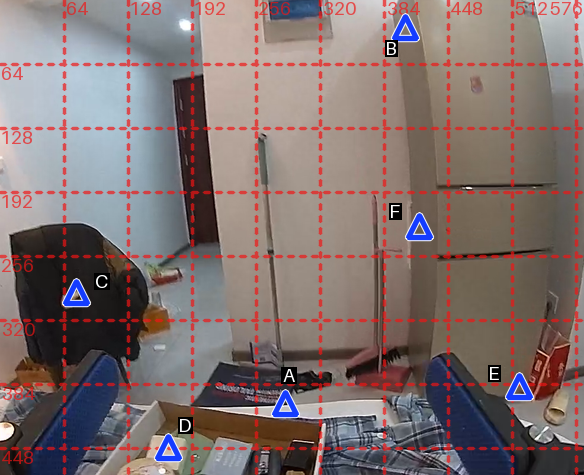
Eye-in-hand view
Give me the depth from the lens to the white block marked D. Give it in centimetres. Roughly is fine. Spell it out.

thirty-eight centimetres

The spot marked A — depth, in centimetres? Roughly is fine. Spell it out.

one hundred fifty-four centimetres

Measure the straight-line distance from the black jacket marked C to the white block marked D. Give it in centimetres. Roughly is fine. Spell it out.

one hundred twenty-six centimetres

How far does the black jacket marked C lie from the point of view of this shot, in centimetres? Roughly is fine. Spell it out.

one hundred thirty-seven centimetres

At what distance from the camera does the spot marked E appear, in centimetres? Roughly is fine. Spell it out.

one hundred thirty-three centimetres

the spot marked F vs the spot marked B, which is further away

the spot marked F

